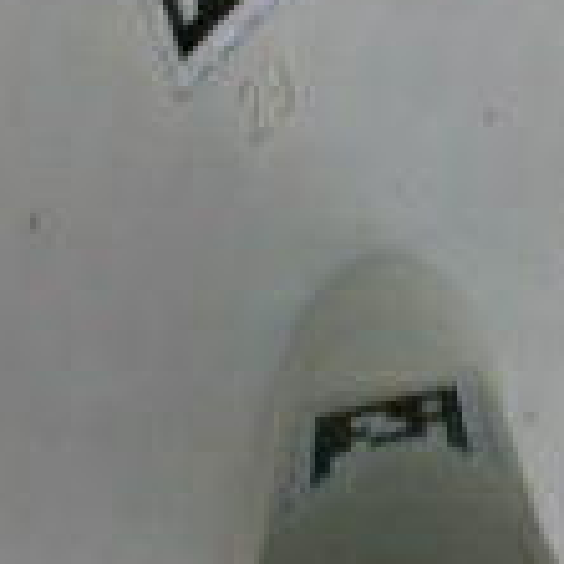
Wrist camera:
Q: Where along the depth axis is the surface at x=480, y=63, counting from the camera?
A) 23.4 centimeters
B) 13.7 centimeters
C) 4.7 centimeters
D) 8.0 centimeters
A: B
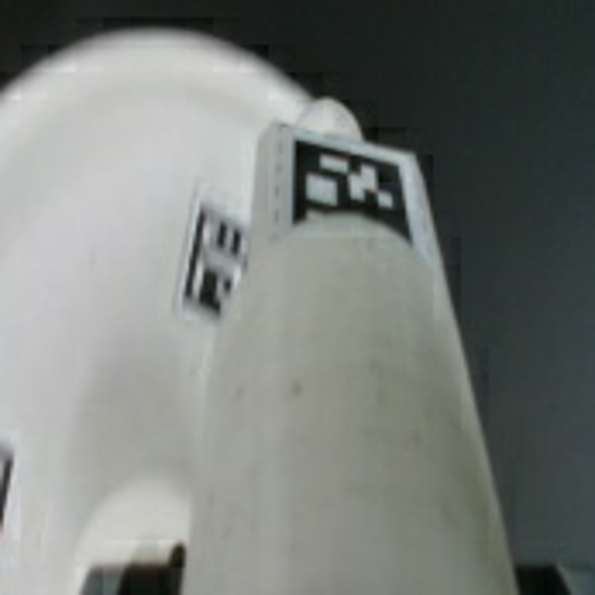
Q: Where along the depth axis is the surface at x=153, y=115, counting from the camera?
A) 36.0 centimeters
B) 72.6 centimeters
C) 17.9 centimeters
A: C
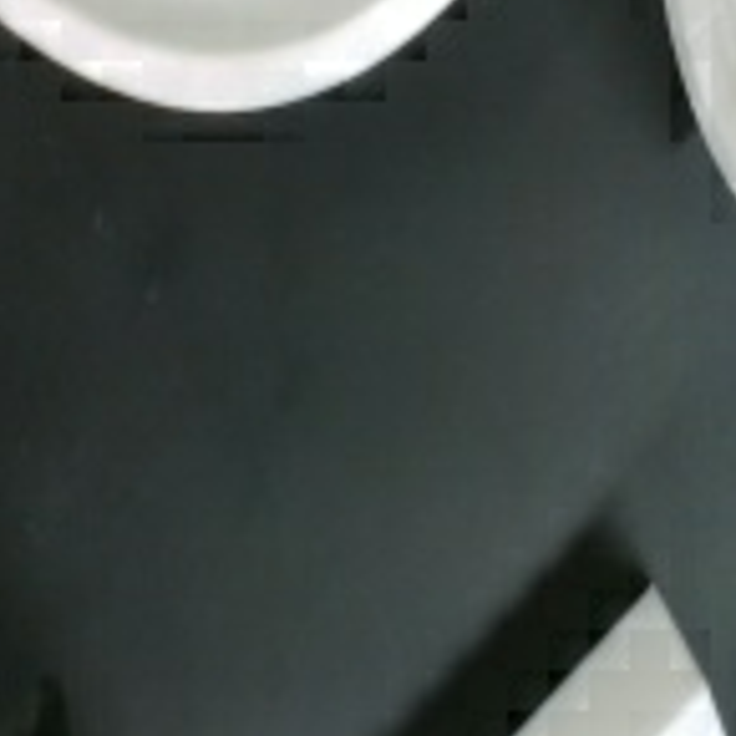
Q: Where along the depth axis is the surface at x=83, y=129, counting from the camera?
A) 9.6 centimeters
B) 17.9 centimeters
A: B
